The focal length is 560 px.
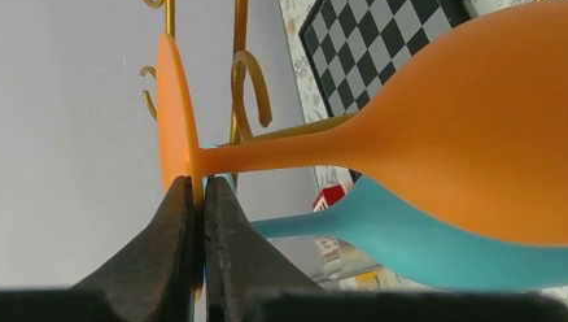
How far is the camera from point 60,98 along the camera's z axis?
92.2 centimetres

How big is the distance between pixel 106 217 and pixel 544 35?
88.3 cm

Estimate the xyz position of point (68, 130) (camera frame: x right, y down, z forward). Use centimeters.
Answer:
(-37.3, -5.1, 92.6)

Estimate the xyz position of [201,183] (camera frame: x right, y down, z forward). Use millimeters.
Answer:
(-19, 5, 130)

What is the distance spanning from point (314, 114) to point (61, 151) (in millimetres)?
433

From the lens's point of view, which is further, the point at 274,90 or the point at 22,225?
the point at 274,90

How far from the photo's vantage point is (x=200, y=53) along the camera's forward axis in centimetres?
101.1

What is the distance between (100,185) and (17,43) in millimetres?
283

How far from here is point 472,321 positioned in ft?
0.116

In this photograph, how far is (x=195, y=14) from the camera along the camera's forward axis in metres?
1.009

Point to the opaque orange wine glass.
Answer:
(558, 133)

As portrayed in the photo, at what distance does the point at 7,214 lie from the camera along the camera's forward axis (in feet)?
2.927

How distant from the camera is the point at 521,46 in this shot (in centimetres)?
16.4

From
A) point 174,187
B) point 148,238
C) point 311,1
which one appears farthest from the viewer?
point 311,1

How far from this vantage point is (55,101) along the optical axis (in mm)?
919

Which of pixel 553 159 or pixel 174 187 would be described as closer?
pixel 174 187

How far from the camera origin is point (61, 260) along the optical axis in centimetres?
92.4

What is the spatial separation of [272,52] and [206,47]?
12.5 cm
